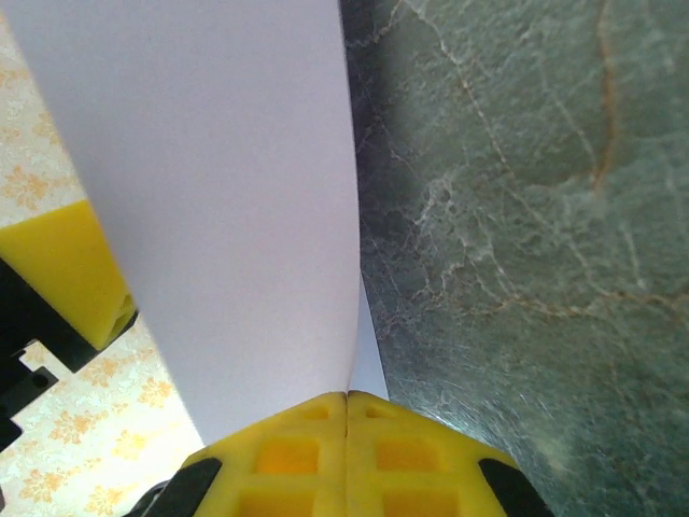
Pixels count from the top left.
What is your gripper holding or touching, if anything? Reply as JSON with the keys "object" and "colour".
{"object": "paper-like sheet", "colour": "white"}
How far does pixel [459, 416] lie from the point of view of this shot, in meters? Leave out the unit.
0.092
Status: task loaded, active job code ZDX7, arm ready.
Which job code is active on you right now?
ZDX7
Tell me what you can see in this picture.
Yellow gripper jaws are at the edge of a white paper-like sheet, with a dark green veined stone-like surface on the right and a cream surface with an orange floral pattern on the left, where another yellow and black part is visible.
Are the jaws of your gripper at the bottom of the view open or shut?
They are shut, with their tips pressed together.
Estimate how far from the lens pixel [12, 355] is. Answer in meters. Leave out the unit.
0.155
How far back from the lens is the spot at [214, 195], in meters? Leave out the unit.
0.110
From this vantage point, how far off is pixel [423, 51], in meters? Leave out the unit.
0.067
